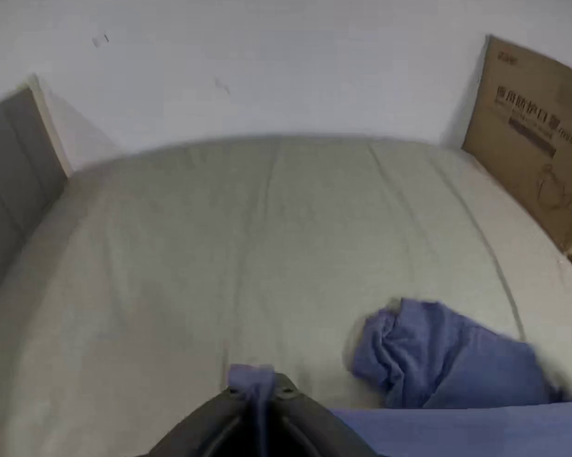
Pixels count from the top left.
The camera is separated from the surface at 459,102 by 79.6 centimeters.
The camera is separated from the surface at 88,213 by 51.3 centimeters.
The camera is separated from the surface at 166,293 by 34.8 centimeters.
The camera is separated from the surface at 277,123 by 79.3 centimeters.
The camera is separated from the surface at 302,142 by 77.0 centimeters.
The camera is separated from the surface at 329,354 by 29.0 centimeters.
